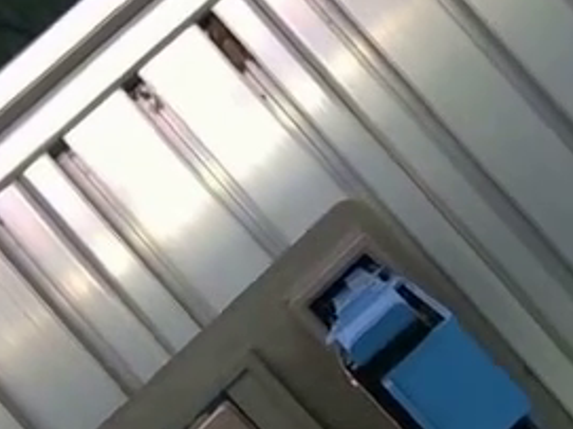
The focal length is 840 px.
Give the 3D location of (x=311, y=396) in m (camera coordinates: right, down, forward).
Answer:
(0.010, 0.070, 0.326)

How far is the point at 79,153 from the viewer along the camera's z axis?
1.123 ft

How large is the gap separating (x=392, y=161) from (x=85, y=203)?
12.5 cm

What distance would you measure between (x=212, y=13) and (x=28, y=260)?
0.410ft

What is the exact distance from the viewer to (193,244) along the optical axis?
1.116ft

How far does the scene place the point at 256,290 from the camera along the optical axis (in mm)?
330

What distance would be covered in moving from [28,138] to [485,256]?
0.625ft

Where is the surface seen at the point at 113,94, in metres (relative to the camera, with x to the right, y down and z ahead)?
(-0.070, -0.049, 0.342)

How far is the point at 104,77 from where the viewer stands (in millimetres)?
341

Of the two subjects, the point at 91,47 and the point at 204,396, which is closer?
the point at 204,396

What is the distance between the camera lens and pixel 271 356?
0.327 m

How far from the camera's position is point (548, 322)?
33.6 cm

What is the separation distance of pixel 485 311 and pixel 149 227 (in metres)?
0.140

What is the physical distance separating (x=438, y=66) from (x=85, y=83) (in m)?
0.143

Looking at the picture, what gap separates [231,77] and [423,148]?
83mm

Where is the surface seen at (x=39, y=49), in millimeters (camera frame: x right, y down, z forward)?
(-100, -67, 341)

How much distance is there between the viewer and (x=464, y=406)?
17.7 cm

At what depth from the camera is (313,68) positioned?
342 millimetres

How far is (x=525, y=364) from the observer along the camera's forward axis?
13.21 inches
